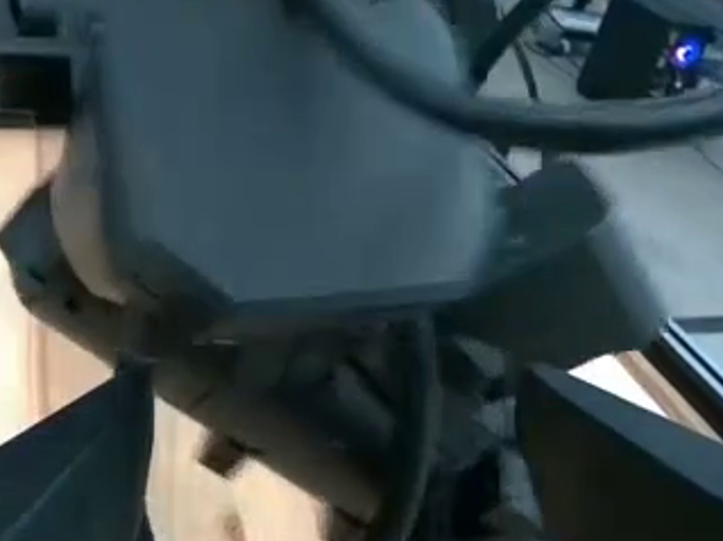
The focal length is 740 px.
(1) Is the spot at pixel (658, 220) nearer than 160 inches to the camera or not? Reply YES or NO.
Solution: YES
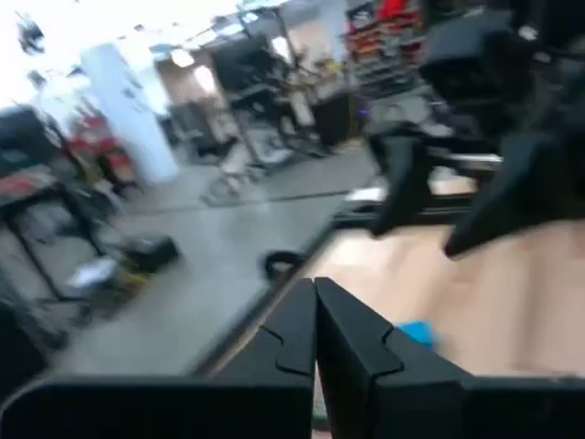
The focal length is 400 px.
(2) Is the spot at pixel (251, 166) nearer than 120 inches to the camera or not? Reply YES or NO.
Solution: NO
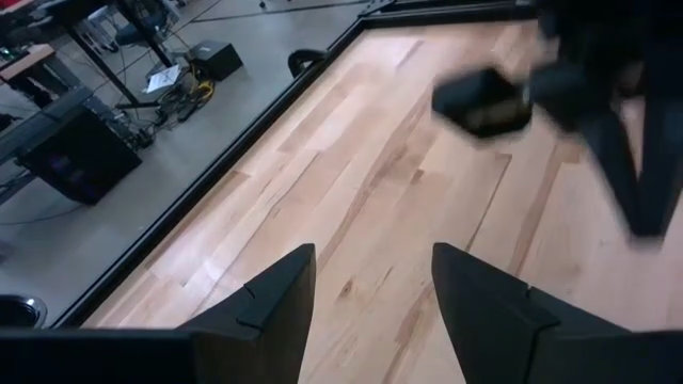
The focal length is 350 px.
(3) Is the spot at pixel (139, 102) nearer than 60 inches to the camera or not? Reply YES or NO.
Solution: NO
